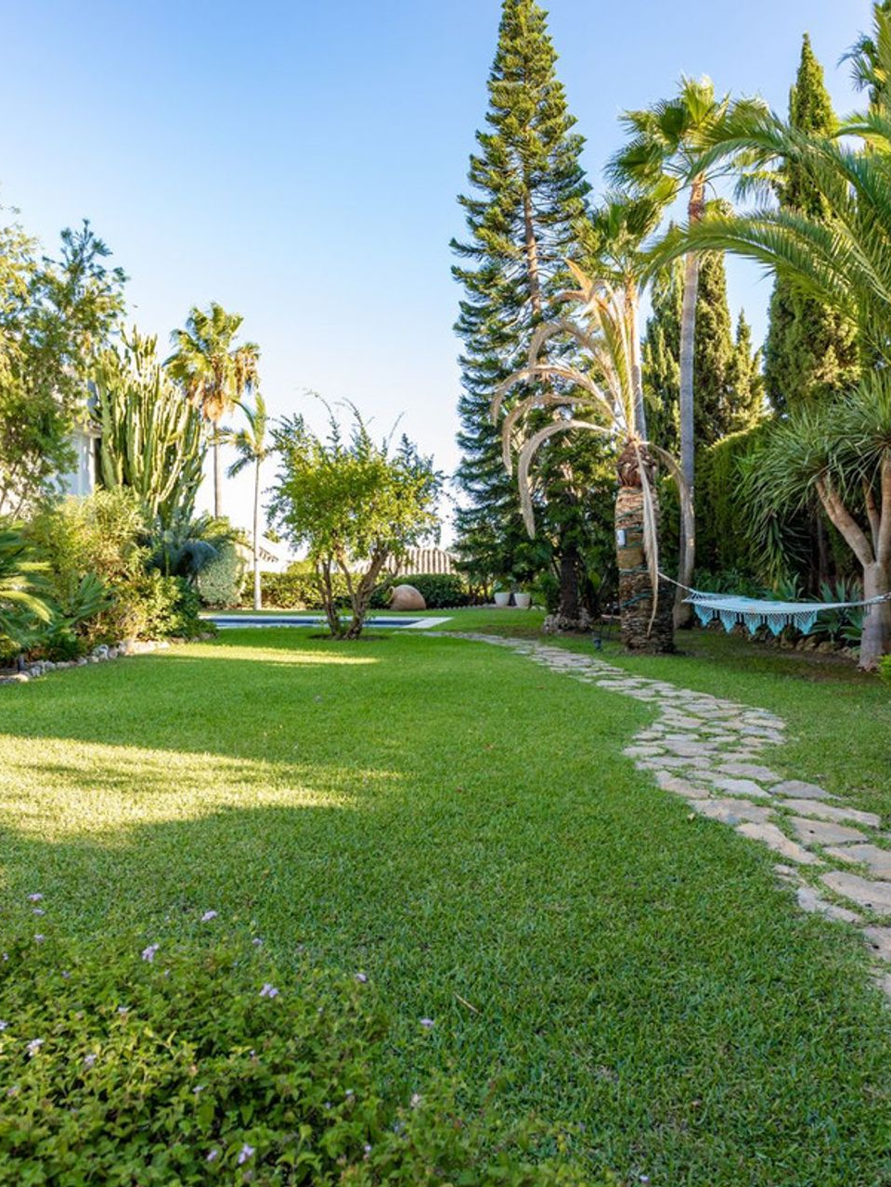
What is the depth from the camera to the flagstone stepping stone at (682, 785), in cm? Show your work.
Edge pixels: (654, 775), (708, 798)
Physical span across the view ≈ 28.6 cm
Span in the image = sqrt((708 - 654)^2 + (798 - 775)^2) = 59 px
Focal length ≈ 790 px
Depth = focal length * physical span / span in the image = 790 * 28.6 / 59 = 382.9 cm
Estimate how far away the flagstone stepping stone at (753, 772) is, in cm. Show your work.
Edge pixels: (719, 765), (780, 780)
Physical span across the view ≈ 32.8 cm
Span in the image = sqrt((780 - 719)^2 + (780 - 765)^2) = 63 px
Depth = focal length * physical span / span in the image = 790 * 32.8 / 63 = 411.3 cm
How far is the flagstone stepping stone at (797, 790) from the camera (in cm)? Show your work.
Edge pixels: (770, 791), (833, 795)
Physical span across the view ≈ 30.7 cm
Span in the image = sqrt((833 - 770)^2 + (795 - 791)^2) = 63 px
Depth = focal length * physical span / span in the image = 790 * 30.7 / 63 = 385.0 cm
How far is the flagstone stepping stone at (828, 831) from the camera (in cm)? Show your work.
Edge pixels: (790, 823), (867, 837)
Physical span across the view ≈ 31.7 cm
Span in the image = sqrt((867 - 790)^2 + (837 - 823)^2) = 78 px
Depth = focal length * physical span / span in the image = 790 * 31.7 / 78 = 321.1 cm
